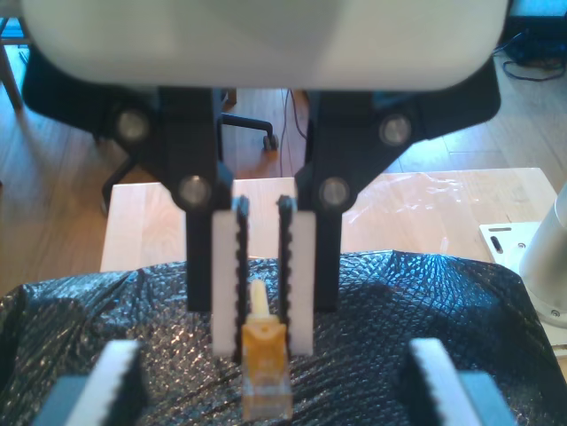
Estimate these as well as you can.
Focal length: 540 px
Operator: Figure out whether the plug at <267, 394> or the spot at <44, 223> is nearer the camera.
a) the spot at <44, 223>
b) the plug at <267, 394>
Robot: b
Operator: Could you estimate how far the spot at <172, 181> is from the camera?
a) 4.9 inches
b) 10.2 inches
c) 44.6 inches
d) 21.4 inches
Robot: a
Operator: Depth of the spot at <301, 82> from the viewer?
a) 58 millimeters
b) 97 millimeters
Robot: b
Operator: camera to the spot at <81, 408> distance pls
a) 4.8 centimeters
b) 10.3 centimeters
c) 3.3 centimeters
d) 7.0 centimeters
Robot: b
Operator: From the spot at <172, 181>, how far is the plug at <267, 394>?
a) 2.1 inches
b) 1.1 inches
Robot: a
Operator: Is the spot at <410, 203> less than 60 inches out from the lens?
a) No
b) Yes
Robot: b
